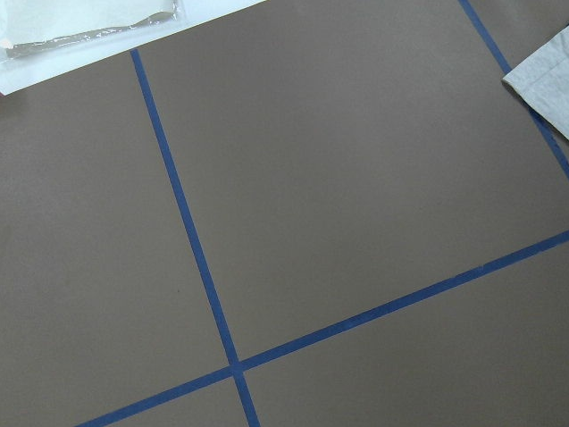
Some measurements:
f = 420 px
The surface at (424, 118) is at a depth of 47.3 centimeters.
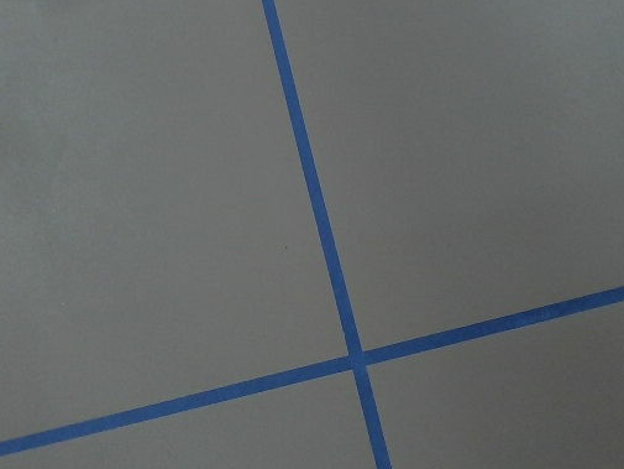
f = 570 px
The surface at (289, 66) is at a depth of 46.9 centimeters.
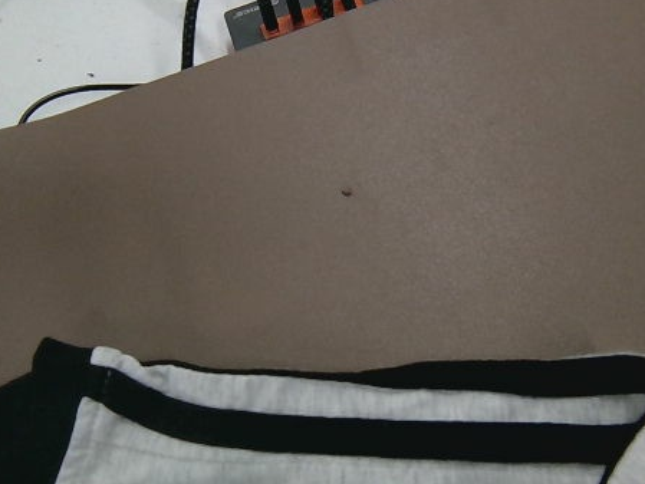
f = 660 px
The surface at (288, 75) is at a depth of 26.8 centimeters.
